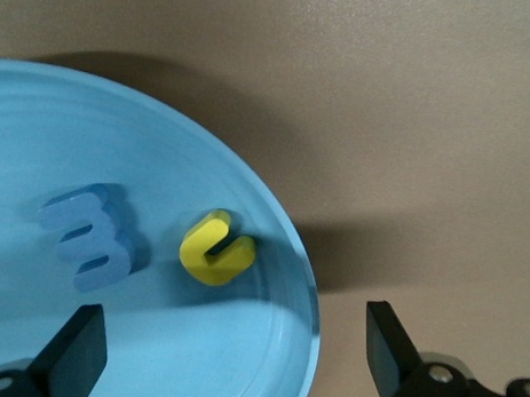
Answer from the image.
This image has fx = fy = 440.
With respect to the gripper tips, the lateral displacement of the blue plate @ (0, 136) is 79 mm to the left.
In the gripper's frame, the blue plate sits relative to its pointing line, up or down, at 65 mm up.
